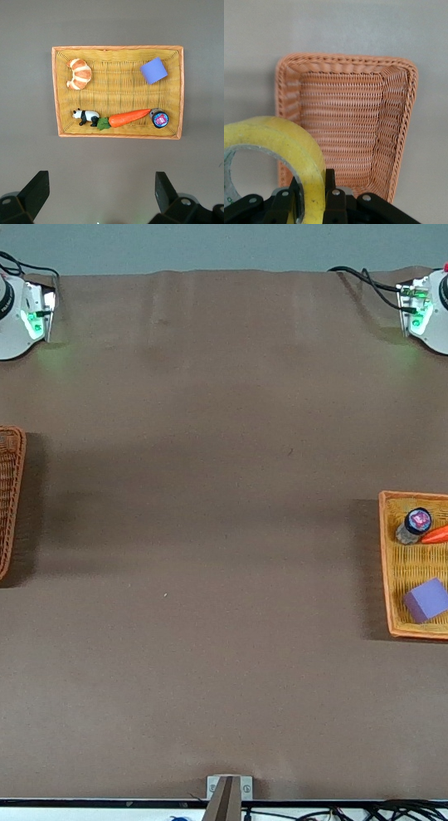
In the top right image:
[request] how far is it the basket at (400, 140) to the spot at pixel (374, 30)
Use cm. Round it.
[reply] 21cm
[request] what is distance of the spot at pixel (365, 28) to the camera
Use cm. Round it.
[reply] 33cm
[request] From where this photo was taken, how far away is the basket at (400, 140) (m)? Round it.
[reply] 0.34m
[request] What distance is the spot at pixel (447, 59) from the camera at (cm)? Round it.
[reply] 37cm
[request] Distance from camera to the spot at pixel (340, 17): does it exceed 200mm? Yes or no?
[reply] yes
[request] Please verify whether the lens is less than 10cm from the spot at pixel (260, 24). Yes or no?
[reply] no
